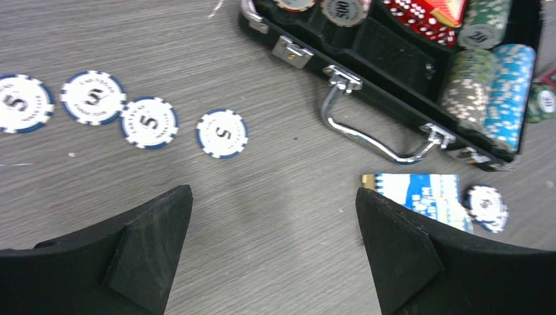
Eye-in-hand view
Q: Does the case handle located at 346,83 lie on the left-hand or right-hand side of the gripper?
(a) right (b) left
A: a
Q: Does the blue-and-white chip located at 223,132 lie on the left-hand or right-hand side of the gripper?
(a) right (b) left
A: b
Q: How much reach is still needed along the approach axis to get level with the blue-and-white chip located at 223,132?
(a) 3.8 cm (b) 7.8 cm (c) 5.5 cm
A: b
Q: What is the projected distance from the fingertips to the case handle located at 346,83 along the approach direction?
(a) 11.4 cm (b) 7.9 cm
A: a
